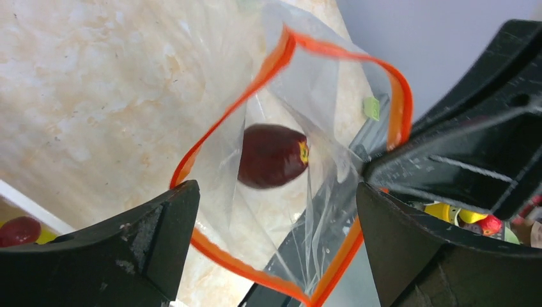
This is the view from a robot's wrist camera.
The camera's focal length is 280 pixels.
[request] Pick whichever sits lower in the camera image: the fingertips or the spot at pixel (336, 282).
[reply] the spot at pixel (336, 282)
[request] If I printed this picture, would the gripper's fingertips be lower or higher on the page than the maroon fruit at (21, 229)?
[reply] higher
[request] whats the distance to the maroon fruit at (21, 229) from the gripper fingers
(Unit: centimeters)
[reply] 15.8 centimeters
